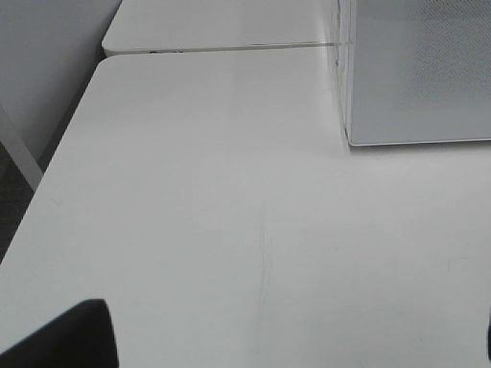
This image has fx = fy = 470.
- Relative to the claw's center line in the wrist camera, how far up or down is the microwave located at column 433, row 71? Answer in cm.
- Up by 3.3cm.
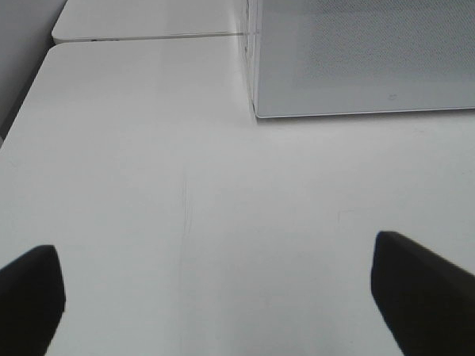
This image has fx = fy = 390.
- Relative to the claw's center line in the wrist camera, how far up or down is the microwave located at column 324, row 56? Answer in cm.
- Up by 3.3cm.
